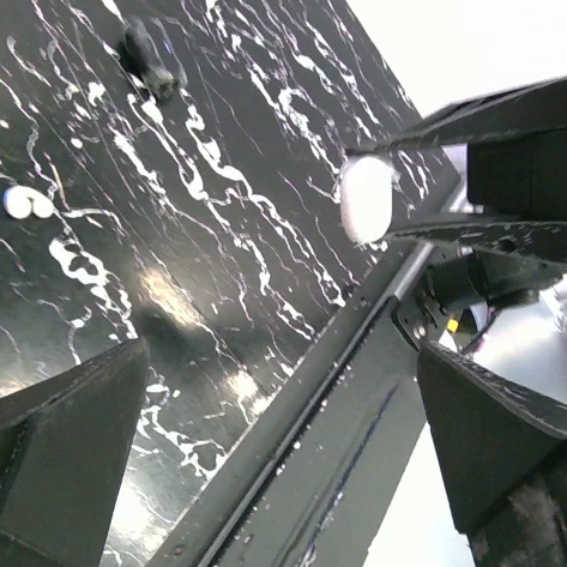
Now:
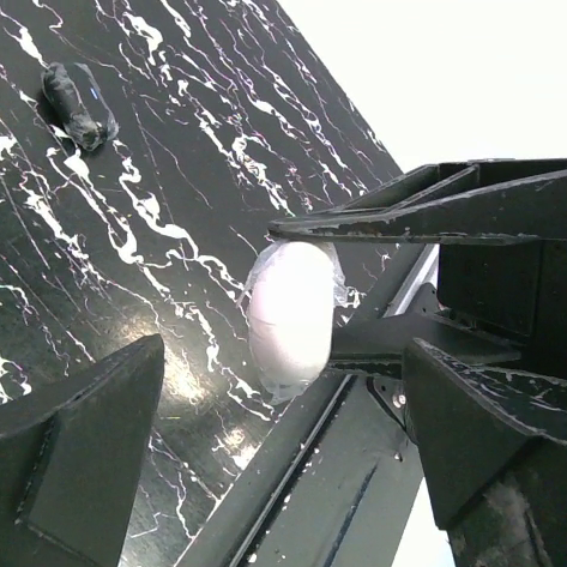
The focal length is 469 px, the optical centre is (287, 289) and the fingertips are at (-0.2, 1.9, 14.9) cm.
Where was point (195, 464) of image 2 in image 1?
[252, 367]
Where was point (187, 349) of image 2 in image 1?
[244, 274]
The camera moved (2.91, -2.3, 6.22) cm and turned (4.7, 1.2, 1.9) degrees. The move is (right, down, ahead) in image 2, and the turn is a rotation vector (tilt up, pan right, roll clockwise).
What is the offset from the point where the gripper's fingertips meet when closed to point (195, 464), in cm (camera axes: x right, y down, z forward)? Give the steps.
Match in image 1: (252, 367)
Lens distortion: small
With the camera's turn undone = (252, 367) rotated by (-4.7, -1.2, -1.9) degrees = (245, 409)
Shift in y = 409 − 464 = -55 px
Pixels from centre = 409 − 289 = 120 px
Depth = (focal length × move down − pixels from centre × move ahead) / shift = (469 × (-2.3) − 120 × 6.22) / (-55) = (-1078.7 − 746.4) / (-55) = -1825.1 / (-55) = 33.2 cm
Right of the camera = (x − centre x) × depth / focal length = (195 − 287) × 33.2 / 469 = -6.5 cm
Down from the camera = (y − centre y) × depth / focal length = (464 − 289) × 33.2 / 469 = 12.4 cm
Offset = (right, down, depth) − fingertips = (-6.5, 12.4, 33.2) − (-0.2, 1.9, 14.9) = (-6.3, 10.5, 18.3) cm
Would closing now pinch that exact spot? no
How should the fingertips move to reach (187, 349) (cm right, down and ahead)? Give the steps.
Match in image 1: (244, 274)
Lens distortion: small
With the camera's turn undone = (244, 274) rotated by (-4.7, -1.2, -1.9) degrees = (234, 314)
Shift in x = 234 − 187 = 47 px
Pixels from centre = 234 − 287 = -53 px
Depth = (focal length × move right − pixels from centre × move ahead) / shift = (469 × 2.91 − (-53) × 6.22) / 47 = (1364.79 − (-329.66)) / 47 = 1694.45 / 47 = 36.1 cm
Right of the camera = (x − centre x) × depth / focal length = (187 − 287) × 36.1 / 469 = -7.7 cm
Down from the camera = (y − centre y) × depth / focal length = (349 − 289) × 36.1 / 469 = 4.6 cm
Offset = (right, down, depth) − fingertips = (-7.7, 4.6, 36.1) − (-0.2, 1.9, 14.9) = (-7.5, 2.7, 21.2) cm
Would closing now pinch that exact spot? no
